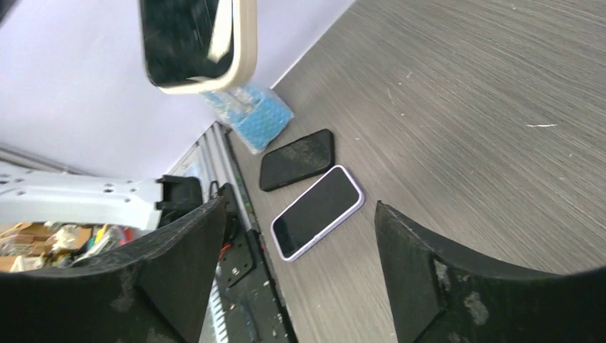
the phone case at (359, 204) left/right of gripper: right
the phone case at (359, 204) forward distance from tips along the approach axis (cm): 14.6
